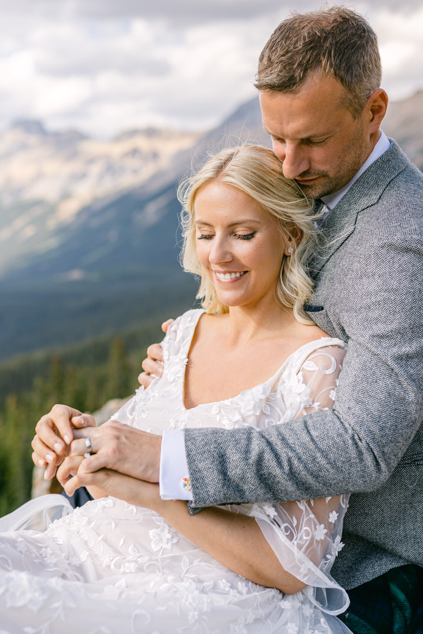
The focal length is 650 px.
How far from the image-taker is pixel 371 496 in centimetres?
311

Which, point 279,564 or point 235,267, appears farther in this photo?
point 235,267

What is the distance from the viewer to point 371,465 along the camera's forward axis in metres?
2.54

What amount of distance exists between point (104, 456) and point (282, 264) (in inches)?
54.7

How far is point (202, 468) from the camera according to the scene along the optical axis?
264cm

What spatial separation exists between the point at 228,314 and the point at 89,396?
58.6 meters

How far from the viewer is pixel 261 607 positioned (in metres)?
2.77

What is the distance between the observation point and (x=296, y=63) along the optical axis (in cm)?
288

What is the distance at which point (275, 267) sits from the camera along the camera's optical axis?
340cm

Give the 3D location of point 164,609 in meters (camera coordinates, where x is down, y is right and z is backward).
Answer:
(1.13, -0.18, -2.54)

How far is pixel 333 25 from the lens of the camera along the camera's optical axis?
2887 mm

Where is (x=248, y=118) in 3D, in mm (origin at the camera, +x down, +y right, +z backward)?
(-1300, 242, -4286)

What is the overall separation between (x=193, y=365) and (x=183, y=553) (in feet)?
3.64

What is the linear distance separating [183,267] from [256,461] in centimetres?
175

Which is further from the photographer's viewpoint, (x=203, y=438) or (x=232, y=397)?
(x=232, y=397)

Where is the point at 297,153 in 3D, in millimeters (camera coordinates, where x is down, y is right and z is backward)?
(-792, 417, -3155)

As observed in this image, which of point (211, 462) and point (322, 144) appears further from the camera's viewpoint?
point (322, 144)

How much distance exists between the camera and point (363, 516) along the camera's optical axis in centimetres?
315

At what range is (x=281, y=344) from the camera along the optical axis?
130 inches

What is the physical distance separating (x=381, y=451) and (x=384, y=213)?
1.10m

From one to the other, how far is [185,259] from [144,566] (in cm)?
187
